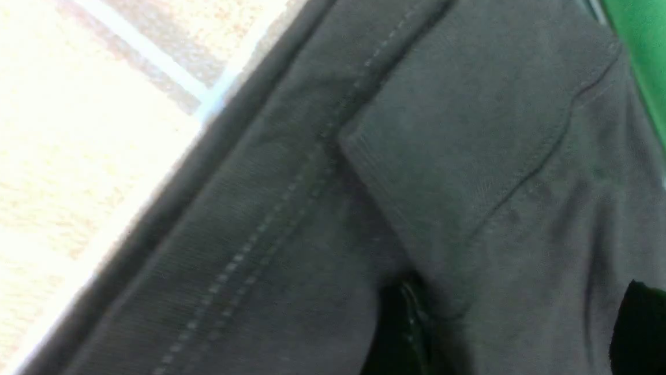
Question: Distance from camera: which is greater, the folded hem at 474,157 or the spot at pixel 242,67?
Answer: the folded hem at 474,157

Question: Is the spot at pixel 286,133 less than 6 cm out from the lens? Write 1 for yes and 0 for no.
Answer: 0

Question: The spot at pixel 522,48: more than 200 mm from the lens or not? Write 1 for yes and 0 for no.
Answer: 0

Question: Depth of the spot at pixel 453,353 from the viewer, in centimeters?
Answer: 14.7 cm

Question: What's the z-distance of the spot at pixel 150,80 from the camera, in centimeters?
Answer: 8.9 cm

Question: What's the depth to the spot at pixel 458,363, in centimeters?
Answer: 14.8 cm

